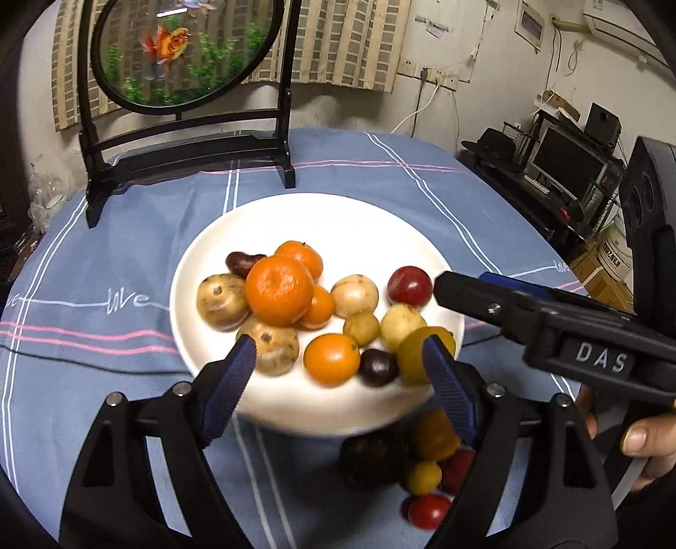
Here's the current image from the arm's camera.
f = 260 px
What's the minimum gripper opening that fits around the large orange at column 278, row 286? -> 4.5 cm
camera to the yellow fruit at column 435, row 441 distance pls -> 13.2 cm
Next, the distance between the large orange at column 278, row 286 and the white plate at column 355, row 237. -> 15.2 cm
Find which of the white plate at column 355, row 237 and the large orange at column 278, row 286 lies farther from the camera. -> the white plate
